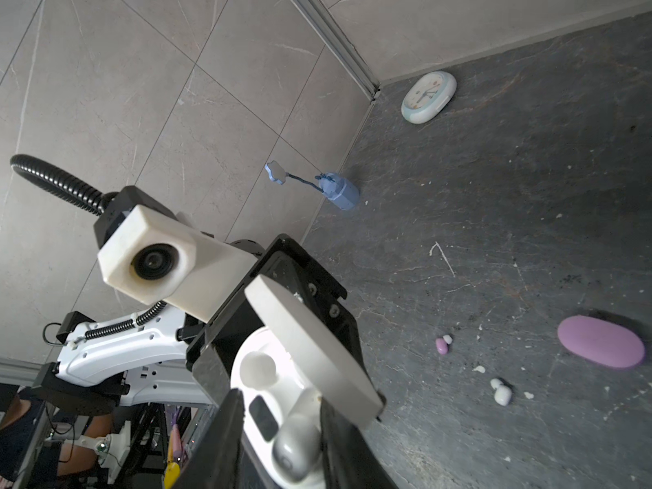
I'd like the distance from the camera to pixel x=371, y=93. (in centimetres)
87.3 centimetres.

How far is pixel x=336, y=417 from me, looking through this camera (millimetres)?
79 millimetres.

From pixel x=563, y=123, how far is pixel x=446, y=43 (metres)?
0.329 metres.

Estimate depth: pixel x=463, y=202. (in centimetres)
51.0 centimetres.

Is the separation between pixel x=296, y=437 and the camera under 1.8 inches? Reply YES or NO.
NO.

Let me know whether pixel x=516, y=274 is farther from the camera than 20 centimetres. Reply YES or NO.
YES.

